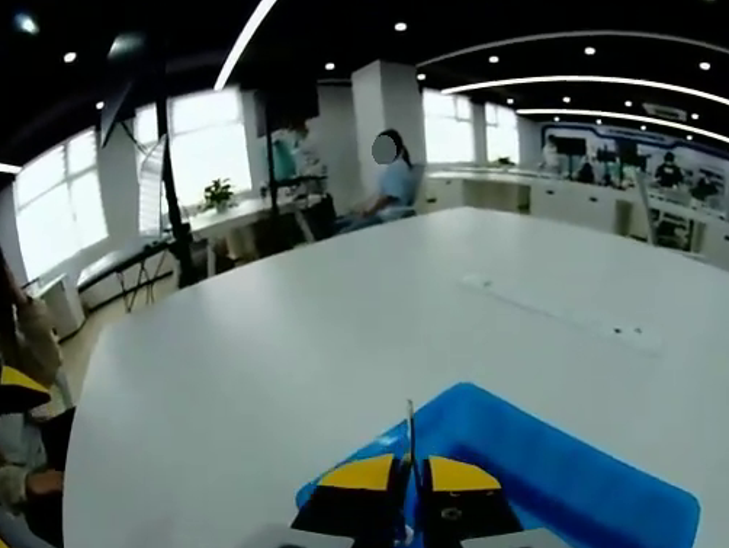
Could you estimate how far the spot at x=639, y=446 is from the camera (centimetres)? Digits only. 12.8
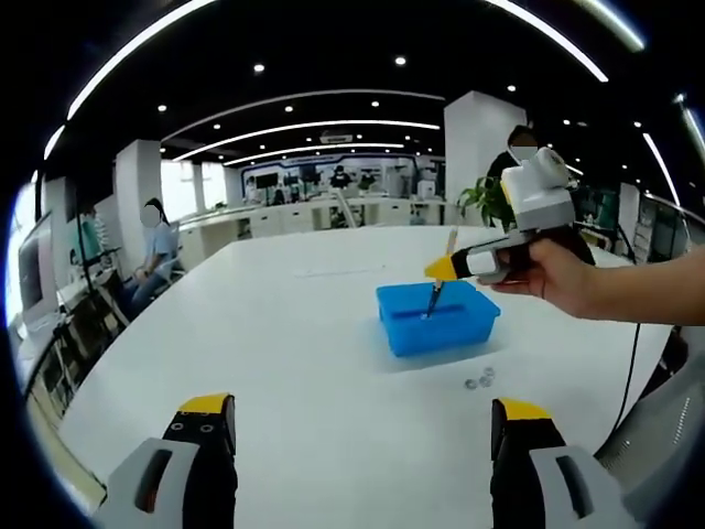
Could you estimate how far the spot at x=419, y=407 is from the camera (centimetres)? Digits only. 22.7
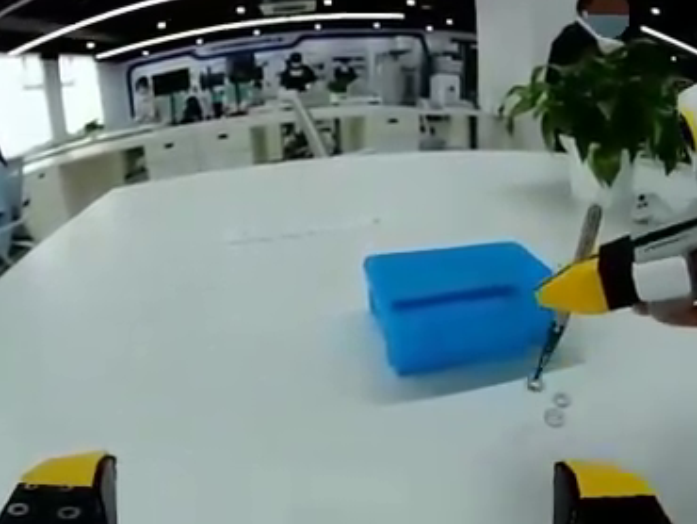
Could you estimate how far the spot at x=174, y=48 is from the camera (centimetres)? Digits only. 444.7
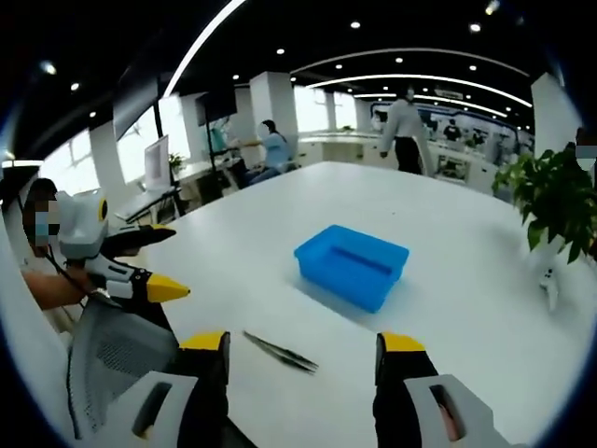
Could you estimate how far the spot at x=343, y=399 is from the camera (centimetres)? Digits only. 16.8
